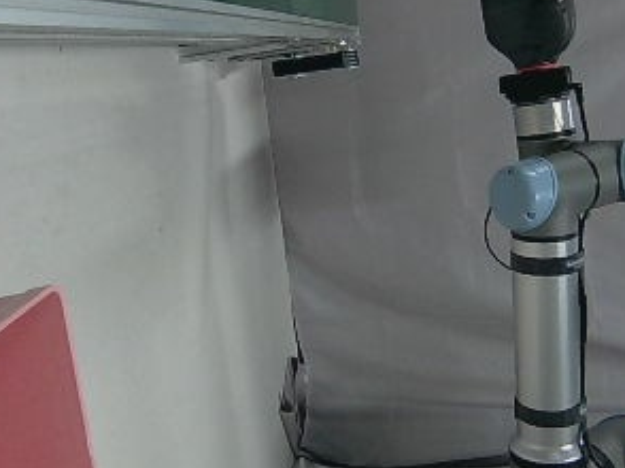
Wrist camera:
<question>what is distance of the spot at pixel (232, 330) to the camera
Roughly is fine.</question>
<answer>~1.3 m</answer>
<question>The spot at pixel (592, 262) and the spot at pixel (232, 330): distance? Roughly is fine.</question>
<answer>~0.6 m</answer>
<question>So how far away from us is the spot at pixel (13, 271) in this picture? Roughly is fine.</question>
<answer>~0.7 m</answer>
<question>How far is the spot at pixel (558, 141) to the spot at pixel (438, 62)? Roughly is fine.</question>
<answer>~0.4 m</answer>
<question>between the spot at pixel (558, 141) and the spot at pixel (592, 262) which is further from camera</question>
<answer>The spot at pixel (592, 262)</answer>
<question>From this vantage point, how far off is the spot at pixel (438, 62)? Roughly is fine.</question>
<answer>~1.5 m</answer>
<question>From this vantage point, how far off is the spot at pixel (175, 371)? Roughly is fine.</question>
<answer>~1.1 m</answer>
